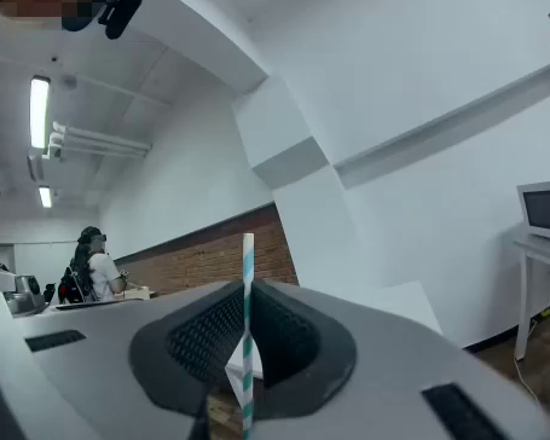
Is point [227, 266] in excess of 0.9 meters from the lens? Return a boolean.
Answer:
True
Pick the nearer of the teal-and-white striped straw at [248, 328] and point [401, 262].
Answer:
The teal-and-white striped straw at [248, 328].
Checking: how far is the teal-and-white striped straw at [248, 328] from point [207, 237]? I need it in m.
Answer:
About 1.74 meters.
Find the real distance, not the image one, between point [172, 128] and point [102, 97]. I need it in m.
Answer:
About 0.96 meters.
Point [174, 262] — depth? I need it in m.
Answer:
About 2.04 meters.
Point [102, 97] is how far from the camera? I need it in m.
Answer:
About 1.20 meters.
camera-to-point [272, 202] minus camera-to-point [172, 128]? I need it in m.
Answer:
About -0.50 meters.
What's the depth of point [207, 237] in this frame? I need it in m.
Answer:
About 1.72 meters.
